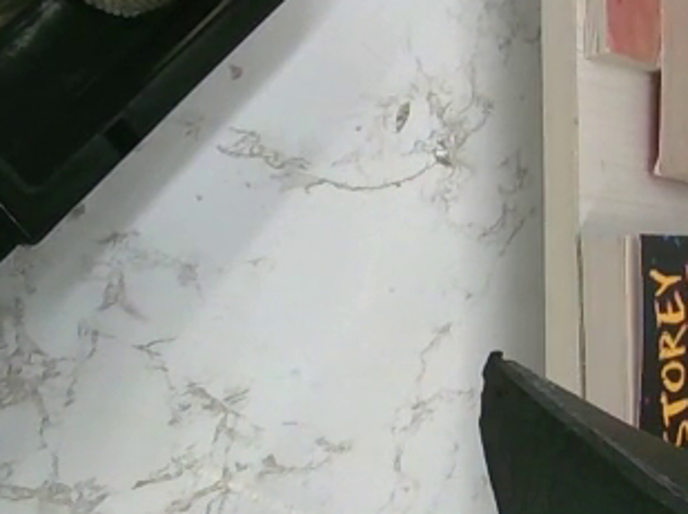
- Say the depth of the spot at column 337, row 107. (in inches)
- roughly 13.7 inches
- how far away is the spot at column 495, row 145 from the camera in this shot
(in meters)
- roughly 0.401 meters
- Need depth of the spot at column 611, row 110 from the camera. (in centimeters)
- roughly 34.4 centimeters
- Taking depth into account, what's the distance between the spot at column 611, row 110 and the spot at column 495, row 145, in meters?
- roughly 0.066 meters
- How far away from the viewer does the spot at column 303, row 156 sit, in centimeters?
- roughly 33.7 centimeters
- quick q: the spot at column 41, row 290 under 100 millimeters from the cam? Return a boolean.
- false
